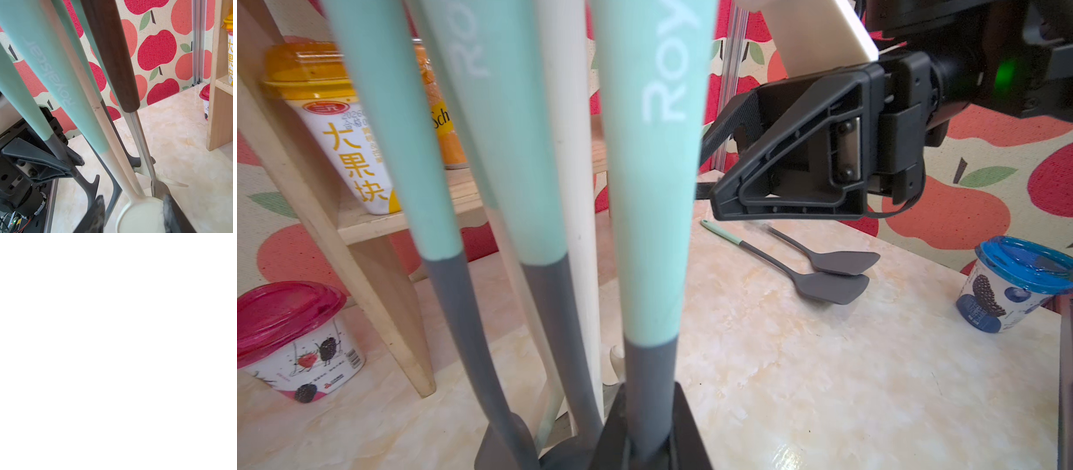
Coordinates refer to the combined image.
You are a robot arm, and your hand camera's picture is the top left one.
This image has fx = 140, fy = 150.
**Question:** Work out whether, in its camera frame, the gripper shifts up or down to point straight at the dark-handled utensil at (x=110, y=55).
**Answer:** up

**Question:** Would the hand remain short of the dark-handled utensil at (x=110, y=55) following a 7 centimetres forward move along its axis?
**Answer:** no

